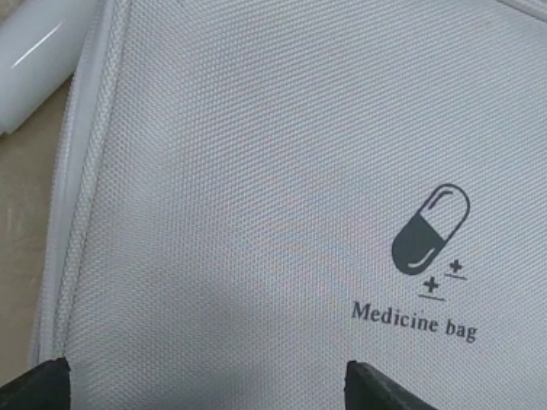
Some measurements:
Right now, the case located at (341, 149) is 95 millimetres from the gripper tips.
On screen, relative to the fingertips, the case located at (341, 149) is higher.
